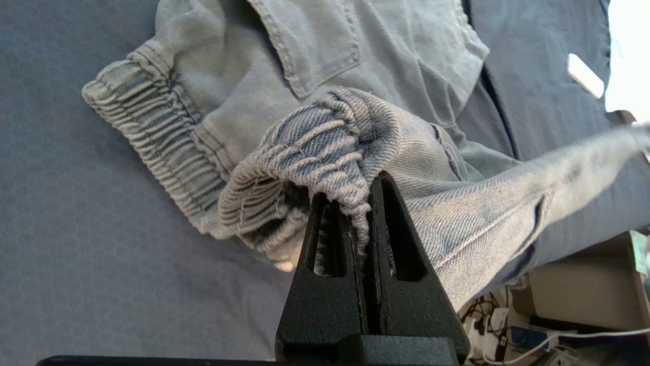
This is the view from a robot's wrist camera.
From the viewpoint of this shot, is the point at (128, 90) under 10 inches away? Write 1 for yes and 0 for no. 1
distance from camera to the point at (237, 52)? No need to be exact. 9 inches
What depth does the camera see the point at (115, 201) at? No need to be exact. 8 inches
